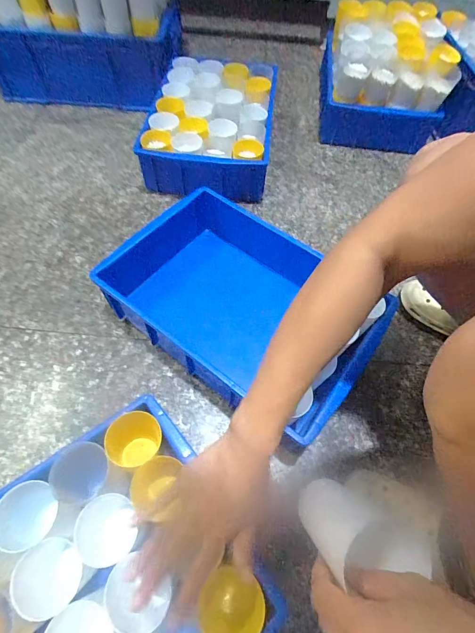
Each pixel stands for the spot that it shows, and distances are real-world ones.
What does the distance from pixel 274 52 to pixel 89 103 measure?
0.638 meters

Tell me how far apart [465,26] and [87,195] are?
0.993 metres

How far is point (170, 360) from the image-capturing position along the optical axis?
54.9 cm

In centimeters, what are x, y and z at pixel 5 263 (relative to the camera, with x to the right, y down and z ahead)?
(-43.7, -9.9, 61.9)

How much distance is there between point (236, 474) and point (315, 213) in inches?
23.42

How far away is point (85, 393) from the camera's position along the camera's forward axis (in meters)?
0.512

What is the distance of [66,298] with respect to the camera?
0.595 meters

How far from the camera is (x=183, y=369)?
54.1cm

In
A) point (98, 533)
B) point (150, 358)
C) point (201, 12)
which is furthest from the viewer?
point (201, 12)

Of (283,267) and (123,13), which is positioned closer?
(283,267)

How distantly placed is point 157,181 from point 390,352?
0.579 metres

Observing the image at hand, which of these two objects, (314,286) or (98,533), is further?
(98,533)

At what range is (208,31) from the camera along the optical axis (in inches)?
43.33

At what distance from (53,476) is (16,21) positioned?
3.030ft

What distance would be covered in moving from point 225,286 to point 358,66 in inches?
22.16

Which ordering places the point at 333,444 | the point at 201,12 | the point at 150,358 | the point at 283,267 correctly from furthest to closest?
the point at 201,12 → the point at 283,267 → the point at 150,358 → the point at 333,444

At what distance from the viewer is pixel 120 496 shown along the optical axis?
0.357 meters

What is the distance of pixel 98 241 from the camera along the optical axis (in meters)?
0.668

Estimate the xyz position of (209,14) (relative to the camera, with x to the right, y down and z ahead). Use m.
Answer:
(-0.089, -0.976, 1.059)

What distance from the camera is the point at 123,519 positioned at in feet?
1.139

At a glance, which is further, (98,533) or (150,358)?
(150,358)

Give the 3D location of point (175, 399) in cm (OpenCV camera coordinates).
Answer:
(-9.8, 13.0, 51.7)

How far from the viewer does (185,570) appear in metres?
0.296
